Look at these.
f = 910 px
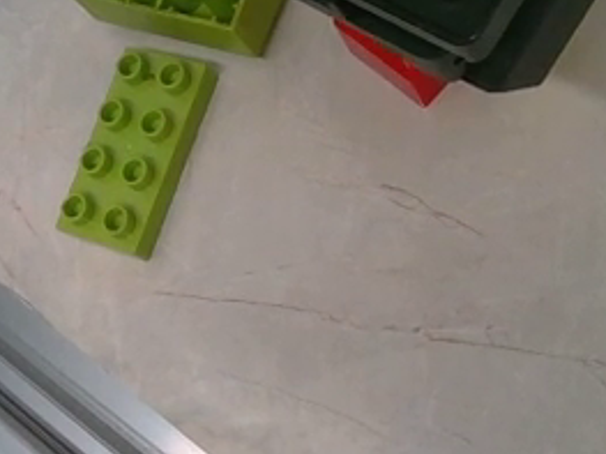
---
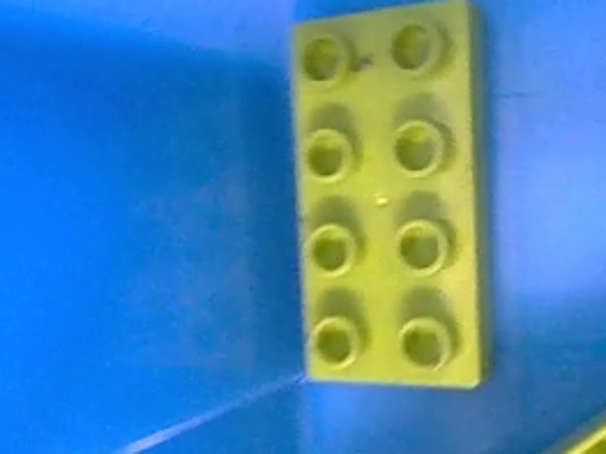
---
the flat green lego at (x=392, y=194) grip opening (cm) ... 3.2
